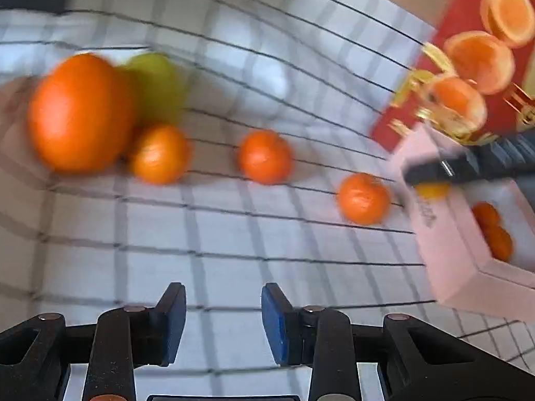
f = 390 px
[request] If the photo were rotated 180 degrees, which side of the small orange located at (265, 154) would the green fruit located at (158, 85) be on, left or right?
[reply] right
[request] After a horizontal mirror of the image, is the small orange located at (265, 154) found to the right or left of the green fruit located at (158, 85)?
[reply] left
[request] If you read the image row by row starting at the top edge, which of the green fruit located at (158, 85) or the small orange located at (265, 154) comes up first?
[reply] the green fruit
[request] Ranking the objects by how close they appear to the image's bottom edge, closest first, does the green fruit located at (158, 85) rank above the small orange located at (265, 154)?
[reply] no
